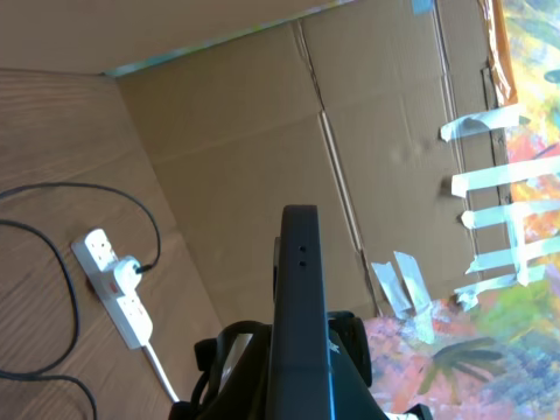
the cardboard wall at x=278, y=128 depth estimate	91.6 centimetres
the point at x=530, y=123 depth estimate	88.9 centimetres
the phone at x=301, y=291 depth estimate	8.5 centimetres
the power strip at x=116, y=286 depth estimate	58.5 centimetres
